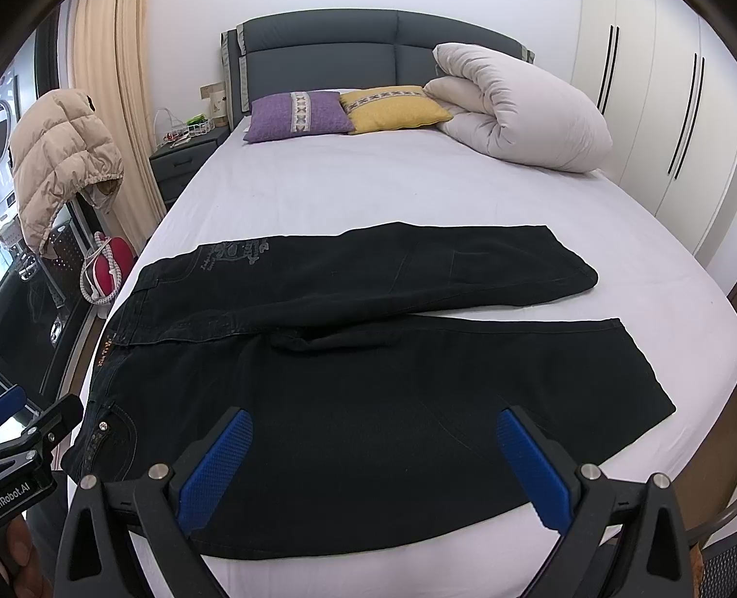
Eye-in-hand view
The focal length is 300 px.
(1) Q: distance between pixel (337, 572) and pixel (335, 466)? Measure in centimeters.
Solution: About 9.2 centimeters
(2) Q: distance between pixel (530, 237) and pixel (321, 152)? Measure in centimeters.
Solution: About 59.7 centimeters
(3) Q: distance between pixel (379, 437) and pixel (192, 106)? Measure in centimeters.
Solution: About 167.9 centimeters
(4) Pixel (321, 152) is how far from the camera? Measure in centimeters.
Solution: About 76.2 centimeters
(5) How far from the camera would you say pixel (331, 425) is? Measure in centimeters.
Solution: About 23.8 centimeters
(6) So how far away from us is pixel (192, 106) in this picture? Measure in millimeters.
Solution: About 1091 millimeters
